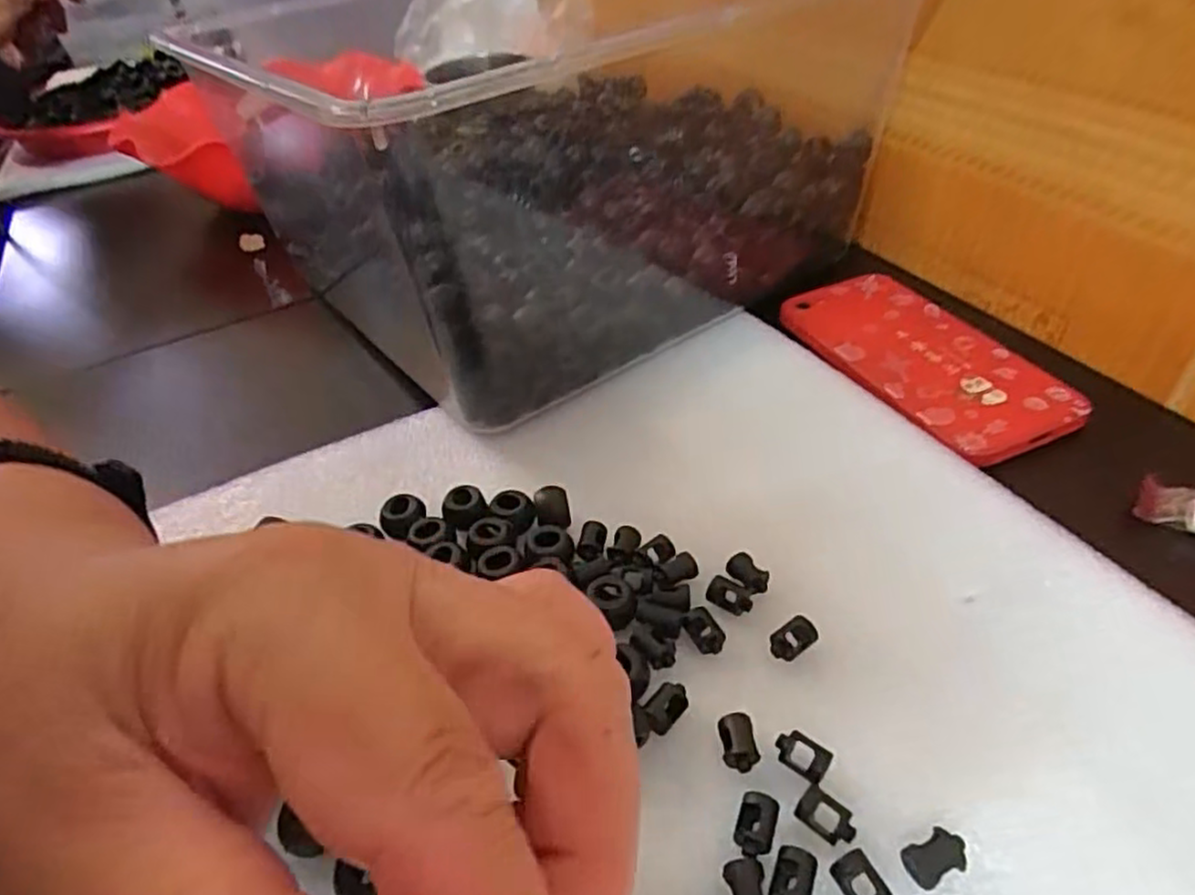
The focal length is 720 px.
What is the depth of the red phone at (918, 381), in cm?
34.4
